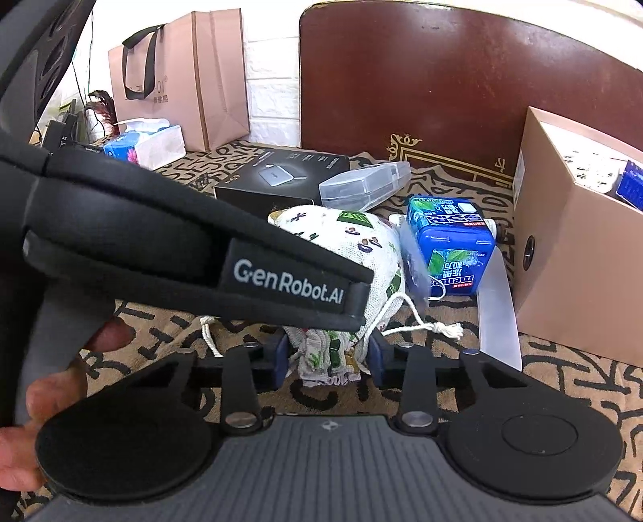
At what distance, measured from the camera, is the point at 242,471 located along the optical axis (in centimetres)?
4.1

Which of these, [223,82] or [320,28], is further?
[223,82]

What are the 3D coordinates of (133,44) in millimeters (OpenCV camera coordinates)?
(-354, -390, 345)

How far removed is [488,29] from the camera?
253 mm

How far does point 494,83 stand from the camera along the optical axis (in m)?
0.29

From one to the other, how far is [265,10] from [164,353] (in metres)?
0.53

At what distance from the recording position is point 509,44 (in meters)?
0.25

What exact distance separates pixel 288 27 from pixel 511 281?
0.48 metres

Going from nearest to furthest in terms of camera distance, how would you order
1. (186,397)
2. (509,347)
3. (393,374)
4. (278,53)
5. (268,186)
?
(186,397) → (393,374) → (509,347) → (268,186) → (278,53)

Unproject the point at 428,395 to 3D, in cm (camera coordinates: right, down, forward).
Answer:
(2.5, 3.4, 6.6)

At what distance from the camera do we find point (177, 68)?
37.3 cm

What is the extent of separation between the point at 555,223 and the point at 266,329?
0.611 ft

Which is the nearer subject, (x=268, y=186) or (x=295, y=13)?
(x=268, y=186)

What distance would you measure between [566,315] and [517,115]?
11.12 inches

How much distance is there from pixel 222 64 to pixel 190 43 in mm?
77

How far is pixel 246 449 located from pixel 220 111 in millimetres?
521

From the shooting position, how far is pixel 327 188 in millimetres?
230

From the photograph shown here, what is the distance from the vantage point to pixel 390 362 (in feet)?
0.31

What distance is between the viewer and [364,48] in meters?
0.35

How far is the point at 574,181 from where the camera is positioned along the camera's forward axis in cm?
11.1

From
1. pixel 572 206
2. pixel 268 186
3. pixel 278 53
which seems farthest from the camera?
pixel 278 53

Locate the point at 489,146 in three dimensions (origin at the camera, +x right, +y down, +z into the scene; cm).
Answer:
(21.7, -15.5, 34.5)
